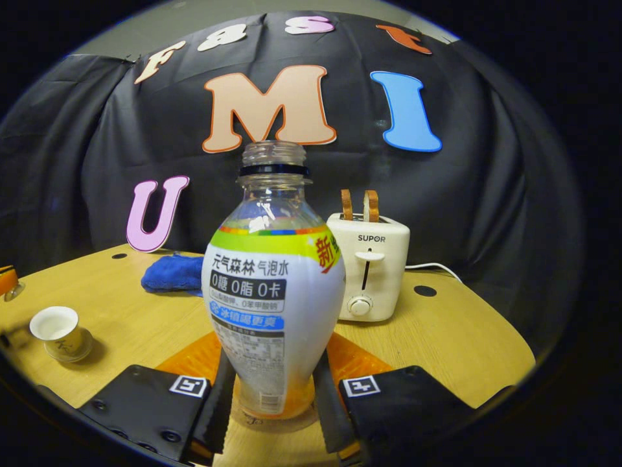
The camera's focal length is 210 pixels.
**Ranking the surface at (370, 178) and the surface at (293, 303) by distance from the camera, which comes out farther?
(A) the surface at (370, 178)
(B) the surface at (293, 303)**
A

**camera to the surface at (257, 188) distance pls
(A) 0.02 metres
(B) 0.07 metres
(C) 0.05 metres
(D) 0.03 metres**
B

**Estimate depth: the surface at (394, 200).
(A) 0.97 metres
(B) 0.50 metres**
B

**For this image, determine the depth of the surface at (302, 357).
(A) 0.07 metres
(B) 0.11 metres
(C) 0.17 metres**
A

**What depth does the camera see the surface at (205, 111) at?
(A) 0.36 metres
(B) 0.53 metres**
B

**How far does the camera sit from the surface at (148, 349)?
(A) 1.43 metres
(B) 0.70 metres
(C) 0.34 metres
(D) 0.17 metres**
D

